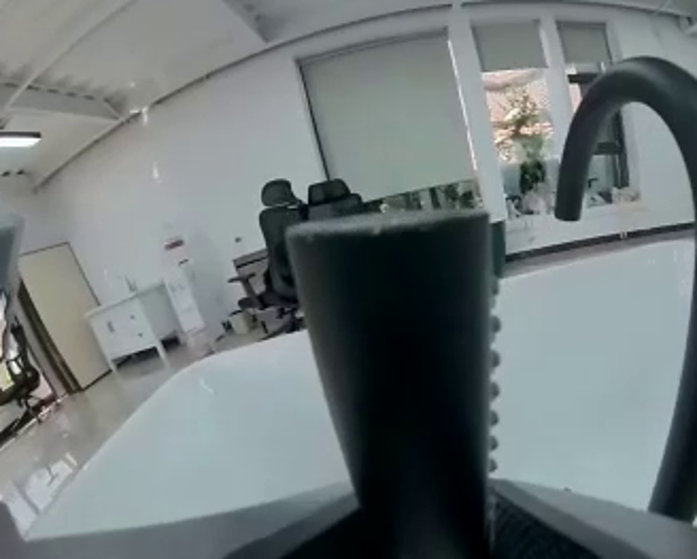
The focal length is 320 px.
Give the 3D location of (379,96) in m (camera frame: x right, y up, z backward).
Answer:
(0.238, 1.932, -3.243)

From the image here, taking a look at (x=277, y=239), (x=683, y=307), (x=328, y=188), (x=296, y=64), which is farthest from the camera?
(x=296, y=64)

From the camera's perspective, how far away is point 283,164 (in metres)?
3.433

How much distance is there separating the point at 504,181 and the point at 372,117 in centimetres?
155.8

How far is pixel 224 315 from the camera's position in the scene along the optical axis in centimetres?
389.6

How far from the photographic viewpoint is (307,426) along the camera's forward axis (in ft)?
2.172

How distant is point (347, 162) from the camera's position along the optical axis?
348.0cm

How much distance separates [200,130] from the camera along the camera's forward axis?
346.6 centimetres

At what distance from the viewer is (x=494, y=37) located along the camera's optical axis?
9.154ft

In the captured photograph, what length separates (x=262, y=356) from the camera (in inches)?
29.51

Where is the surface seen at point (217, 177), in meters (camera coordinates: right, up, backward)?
(-1.441, 1.105, -3.551)

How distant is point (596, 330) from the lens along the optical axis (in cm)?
61.1

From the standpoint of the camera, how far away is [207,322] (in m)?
3.930

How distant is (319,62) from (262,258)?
2145 millimetres

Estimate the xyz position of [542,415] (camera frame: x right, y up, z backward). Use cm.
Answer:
(43.8, -31.4, -59.9)

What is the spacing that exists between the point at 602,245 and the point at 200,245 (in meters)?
4.487

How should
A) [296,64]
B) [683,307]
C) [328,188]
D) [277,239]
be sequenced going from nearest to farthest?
[683,307] < [277,239] < [328,188] < [296,64]

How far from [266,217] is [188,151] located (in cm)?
212.1

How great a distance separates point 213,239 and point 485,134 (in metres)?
3.145

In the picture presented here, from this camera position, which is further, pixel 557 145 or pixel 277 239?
pixel 557 145

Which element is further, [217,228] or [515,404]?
[217,228]

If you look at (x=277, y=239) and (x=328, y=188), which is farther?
(x=328, y=188)

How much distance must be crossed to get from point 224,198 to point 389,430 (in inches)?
153.49
